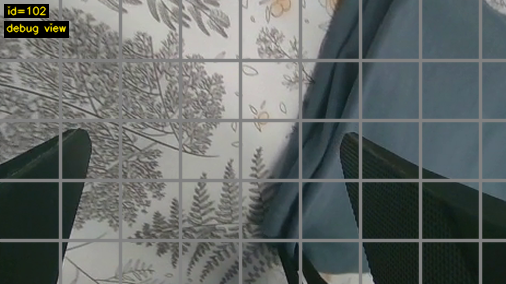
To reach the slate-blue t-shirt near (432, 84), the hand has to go right.
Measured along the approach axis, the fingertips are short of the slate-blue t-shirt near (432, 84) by 0.092 metres.
